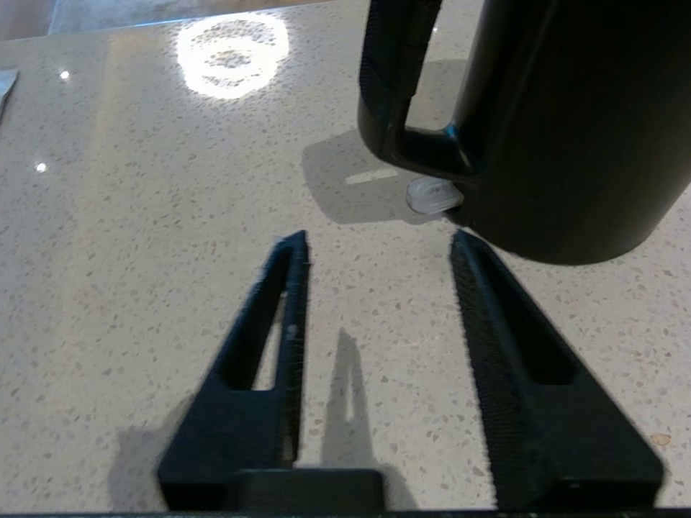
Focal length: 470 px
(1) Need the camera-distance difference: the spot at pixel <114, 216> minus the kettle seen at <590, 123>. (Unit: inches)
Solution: Approximately 3.9 in.
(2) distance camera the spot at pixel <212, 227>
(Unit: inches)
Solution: Approximately 11.2 in.
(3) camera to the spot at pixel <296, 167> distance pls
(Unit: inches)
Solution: Approximately 12.0 in.
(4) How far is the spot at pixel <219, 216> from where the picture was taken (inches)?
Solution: Approximately 11.4 in.
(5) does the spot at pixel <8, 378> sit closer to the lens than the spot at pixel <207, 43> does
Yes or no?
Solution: Yes.
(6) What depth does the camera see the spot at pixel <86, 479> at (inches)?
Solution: Approximately 8.4 in.
